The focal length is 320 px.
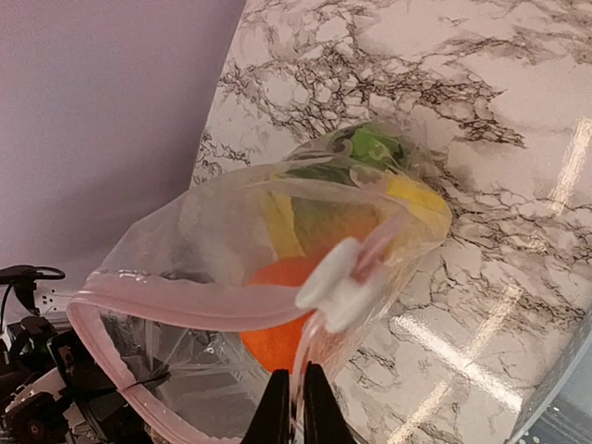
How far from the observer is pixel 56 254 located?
0.590m

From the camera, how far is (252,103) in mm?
506

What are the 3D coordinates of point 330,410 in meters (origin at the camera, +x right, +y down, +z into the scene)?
(0.010, 0.046, 0.067)

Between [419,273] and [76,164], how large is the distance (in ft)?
2.092

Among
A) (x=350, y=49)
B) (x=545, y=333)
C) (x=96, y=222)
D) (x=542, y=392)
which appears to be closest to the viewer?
(x=542, y=392)

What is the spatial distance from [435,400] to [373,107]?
0.331 meters

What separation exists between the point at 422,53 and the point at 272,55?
0.262 m

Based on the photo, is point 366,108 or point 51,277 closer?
point 366,108

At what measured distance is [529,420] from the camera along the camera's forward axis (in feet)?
0.484

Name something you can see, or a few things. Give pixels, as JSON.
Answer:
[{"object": "small white clip", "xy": [339, 282]}]

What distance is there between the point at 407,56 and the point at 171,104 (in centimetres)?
49.6

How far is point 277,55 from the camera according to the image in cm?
46.4

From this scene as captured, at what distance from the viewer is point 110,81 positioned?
519 millimetres

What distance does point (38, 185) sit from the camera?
1.667 feet

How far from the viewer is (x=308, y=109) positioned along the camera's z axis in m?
0.415

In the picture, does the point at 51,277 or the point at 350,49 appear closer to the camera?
the point at 350,49

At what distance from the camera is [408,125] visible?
1.020 ft

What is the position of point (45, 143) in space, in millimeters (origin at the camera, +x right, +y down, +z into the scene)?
(-473, -148, 487)
